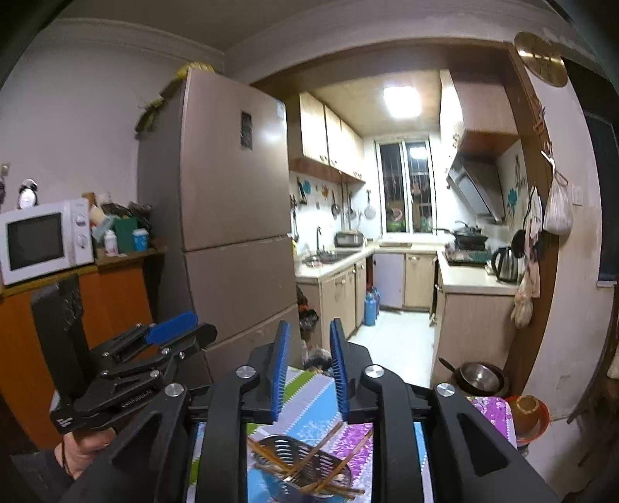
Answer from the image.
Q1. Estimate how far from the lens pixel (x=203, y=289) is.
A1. 74.6 centimeters.

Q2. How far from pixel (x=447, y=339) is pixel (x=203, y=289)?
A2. 132.7 centimeters.

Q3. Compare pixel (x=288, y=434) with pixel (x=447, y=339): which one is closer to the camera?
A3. Pixel (x=288, y=434).

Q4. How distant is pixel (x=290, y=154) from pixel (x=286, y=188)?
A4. 78.9 centimeters.

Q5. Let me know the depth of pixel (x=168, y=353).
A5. 14.4 centimeters.

